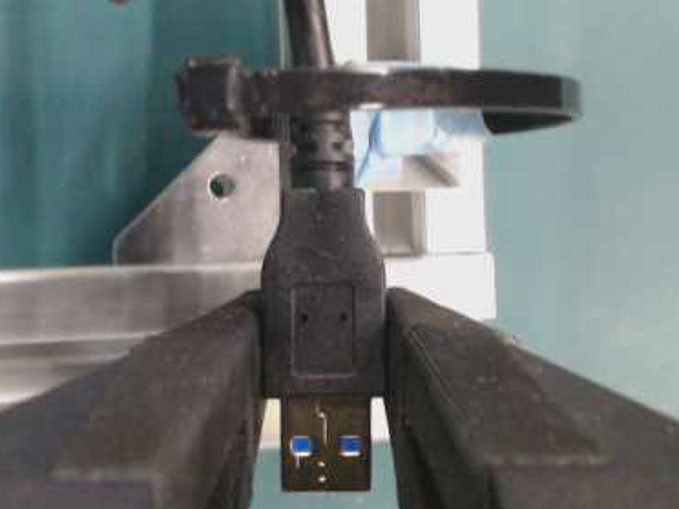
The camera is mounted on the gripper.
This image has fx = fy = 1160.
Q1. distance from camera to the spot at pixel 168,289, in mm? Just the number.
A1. 177

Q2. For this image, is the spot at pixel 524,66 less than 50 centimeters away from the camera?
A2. yep

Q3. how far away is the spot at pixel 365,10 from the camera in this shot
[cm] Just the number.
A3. 18.4

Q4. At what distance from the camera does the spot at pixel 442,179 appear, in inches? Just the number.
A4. 7.2

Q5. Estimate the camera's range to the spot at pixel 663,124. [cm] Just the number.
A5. 22.9

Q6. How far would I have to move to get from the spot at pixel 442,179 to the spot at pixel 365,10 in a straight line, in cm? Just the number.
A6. 2.9

